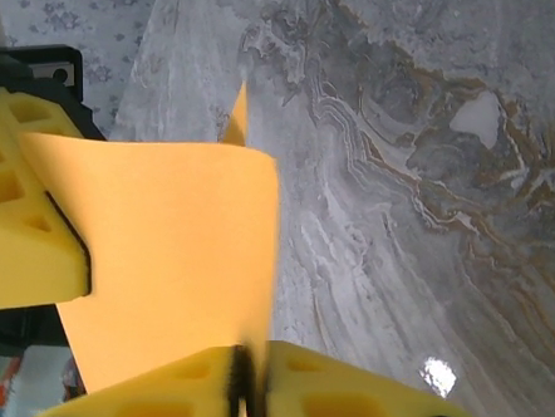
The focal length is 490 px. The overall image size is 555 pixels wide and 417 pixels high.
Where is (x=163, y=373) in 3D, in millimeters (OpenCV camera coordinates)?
(-18, 26, 78)

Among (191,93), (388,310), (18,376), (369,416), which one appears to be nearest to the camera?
(369,416)

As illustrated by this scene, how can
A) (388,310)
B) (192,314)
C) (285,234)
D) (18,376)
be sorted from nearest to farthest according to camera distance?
(192,314) < (388,310) < (285,234) < (18,376)

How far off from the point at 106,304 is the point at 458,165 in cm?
13.2

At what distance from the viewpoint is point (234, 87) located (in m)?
0.354

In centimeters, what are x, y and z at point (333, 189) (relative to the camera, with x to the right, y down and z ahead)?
(2.7, -1.0, 24.0)

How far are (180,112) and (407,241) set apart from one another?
0.975 feet

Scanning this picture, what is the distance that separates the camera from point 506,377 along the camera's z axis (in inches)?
6.16

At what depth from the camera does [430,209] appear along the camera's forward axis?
0.628 feet

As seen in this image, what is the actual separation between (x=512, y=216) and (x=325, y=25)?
0.157 metres

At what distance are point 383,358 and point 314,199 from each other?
86 millimetres

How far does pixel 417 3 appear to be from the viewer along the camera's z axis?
0.705 feet

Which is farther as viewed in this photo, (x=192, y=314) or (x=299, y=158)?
(x=299, y=158)

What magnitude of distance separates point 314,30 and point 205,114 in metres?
0.140

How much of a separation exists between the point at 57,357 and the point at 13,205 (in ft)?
2.036

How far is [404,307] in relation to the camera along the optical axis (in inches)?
7.61

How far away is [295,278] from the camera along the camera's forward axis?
0.253 metres

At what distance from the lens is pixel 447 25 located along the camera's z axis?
19.9 cm

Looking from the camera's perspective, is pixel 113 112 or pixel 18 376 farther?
pixel 18 376

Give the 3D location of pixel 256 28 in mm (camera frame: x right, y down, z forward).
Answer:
(-15, -128, 342)

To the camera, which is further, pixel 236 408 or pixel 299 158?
pixel 299 158

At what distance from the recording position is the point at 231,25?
38.0 centimetres

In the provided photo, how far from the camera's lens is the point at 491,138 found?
174 mm
